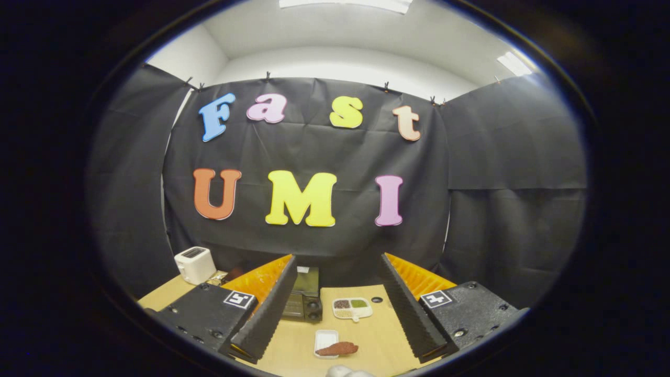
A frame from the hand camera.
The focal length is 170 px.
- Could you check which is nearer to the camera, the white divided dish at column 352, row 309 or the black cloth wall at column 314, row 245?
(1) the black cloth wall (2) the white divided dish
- (2)
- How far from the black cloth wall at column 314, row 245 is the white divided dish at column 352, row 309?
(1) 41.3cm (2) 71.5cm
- (1)
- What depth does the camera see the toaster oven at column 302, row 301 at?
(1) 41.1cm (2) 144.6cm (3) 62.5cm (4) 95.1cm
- (1)
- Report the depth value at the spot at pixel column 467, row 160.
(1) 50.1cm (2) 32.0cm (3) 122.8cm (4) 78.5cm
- (4)
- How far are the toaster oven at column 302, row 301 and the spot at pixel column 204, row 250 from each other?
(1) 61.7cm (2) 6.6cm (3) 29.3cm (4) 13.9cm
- (1)
